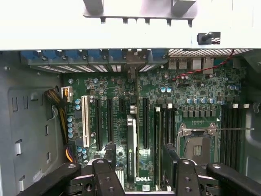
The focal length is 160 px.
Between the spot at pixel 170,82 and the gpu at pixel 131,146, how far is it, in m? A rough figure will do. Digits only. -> 0.13
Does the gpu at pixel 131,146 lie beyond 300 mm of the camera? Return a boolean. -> False
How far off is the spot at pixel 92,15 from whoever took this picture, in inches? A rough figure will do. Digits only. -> 11
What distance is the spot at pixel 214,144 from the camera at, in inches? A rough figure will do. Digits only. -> 12
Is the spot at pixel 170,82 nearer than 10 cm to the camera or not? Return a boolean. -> False
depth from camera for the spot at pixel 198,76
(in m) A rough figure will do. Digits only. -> 0.28
